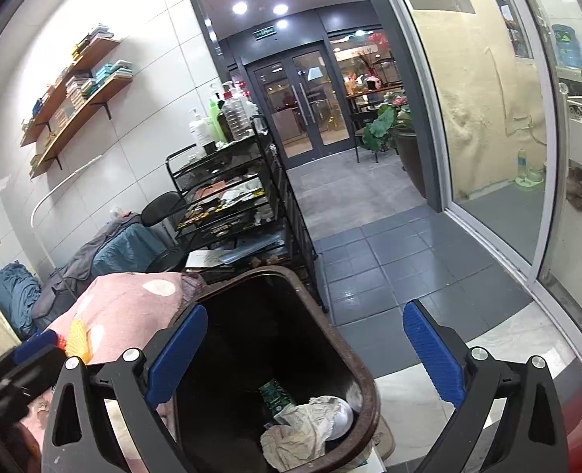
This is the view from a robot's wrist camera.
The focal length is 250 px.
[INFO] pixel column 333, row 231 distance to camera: 1820mm
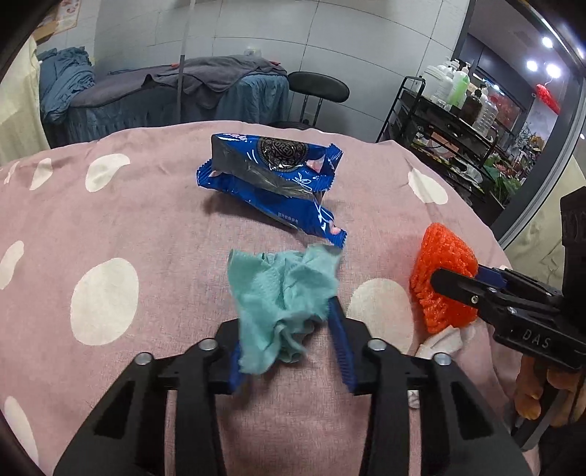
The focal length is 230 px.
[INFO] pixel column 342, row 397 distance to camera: 104mm
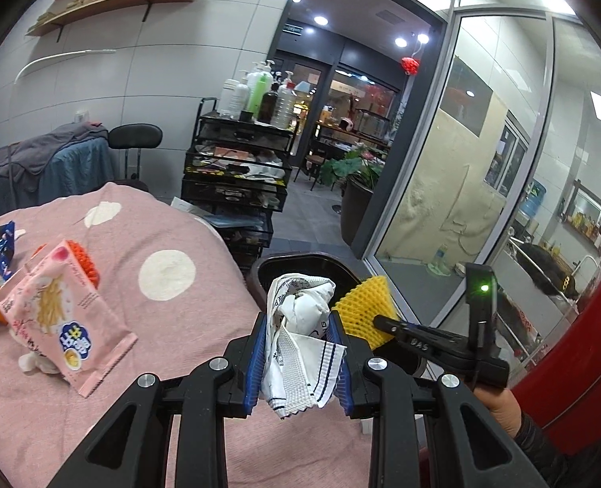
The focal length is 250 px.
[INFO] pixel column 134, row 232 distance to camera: 262mm
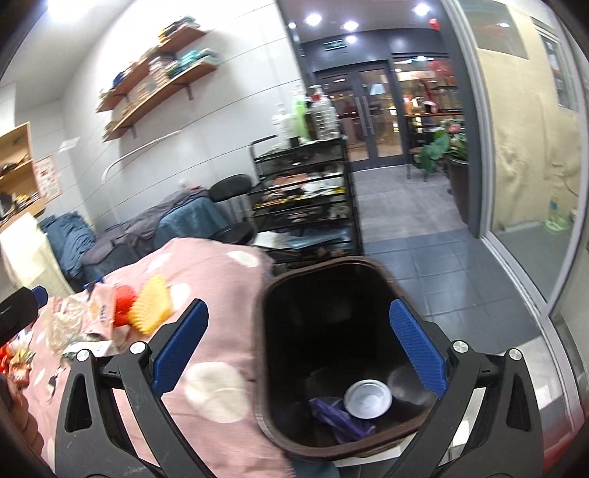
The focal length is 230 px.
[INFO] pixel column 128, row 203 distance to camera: 1749mm
